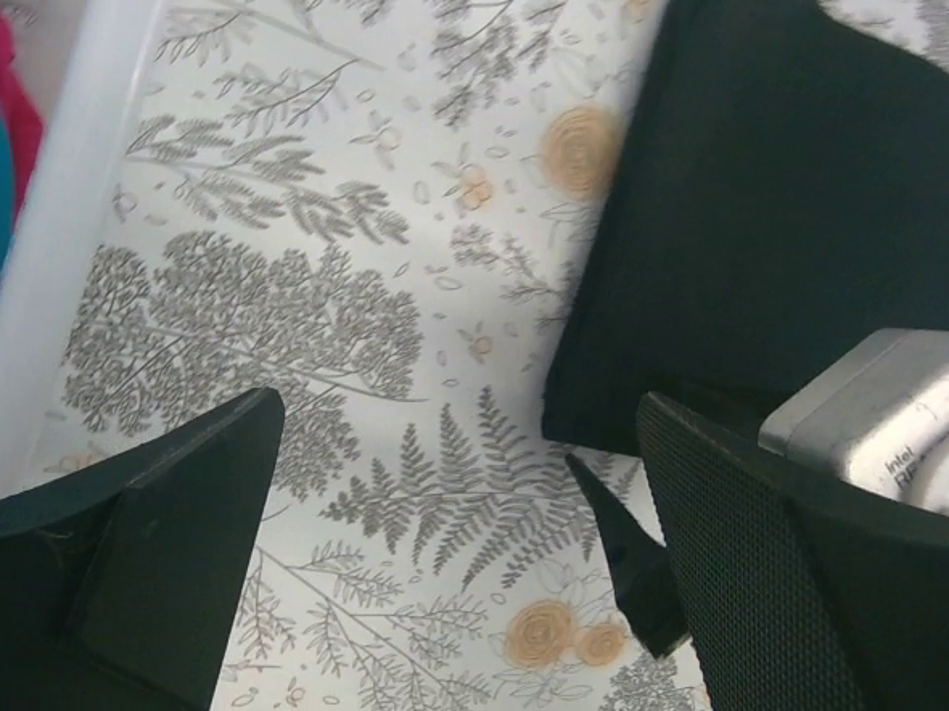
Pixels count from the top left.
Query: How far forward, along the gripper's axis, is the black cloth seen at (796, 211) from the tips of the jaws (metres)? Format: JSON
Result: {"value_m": 0.161}
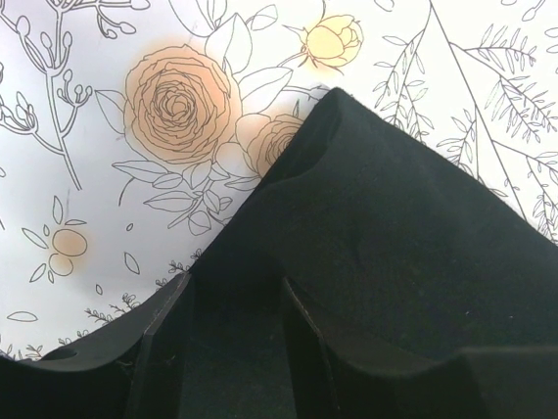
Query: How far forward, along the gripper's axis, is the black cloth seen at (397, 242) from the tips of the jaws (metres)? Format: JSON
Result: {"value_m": 0.013}
